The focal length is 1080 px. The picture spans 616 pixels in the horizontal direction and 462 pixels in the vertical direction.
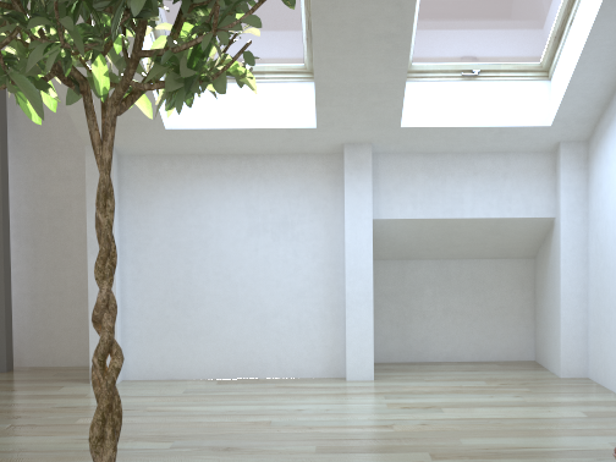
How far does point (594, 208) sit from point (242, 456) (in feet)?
11.6

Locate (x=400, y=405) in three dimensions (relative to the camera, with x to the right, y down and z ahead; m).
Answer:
(0.58, 1.09, 6.73)

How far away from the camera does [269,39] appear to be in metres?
7.26

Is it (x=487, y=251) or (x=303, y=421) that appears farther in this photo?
(x=487, y=251)

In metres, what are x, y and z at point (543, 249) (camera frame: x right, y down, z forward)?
(1.85, 0.15, 8.45)

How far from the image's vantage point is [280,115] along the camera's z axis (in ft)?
25.0

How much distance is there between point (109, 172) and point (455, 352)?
719cm

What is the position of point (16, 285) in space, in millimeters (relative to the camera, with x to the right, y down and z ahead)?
(-2361, 446, 8909)

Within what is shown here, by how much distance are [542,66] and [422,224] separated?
57.0 inches

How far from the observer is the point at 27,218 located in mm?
8904

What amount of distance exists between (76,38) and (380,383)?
20.4ft

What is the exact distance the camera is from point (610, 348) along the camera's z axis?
719 centimetres

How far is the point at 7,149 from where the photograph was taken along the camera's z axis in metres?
8.91

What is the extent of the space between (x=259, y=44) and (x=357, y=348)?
2.26 metres

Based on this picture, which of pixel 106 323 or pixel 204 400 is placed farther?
pixel 204 400

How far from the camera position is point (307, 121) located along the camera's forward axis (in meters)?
7.61

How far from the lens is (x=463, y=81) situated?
7.58 meters

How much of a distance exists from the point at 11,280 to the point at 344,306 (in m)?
2.82

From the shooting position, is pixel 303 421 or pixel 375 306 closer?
pixel 303 421

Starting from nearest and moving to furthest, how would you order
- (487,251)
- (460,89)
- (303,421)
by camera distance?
(303,421), (460,89), (487,251)

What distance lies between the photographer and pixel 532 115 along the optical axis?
7.57 metres

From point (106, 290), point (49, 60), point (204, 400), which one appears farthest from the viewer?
point (204, 400)

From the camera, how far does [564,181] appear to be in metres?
7.79
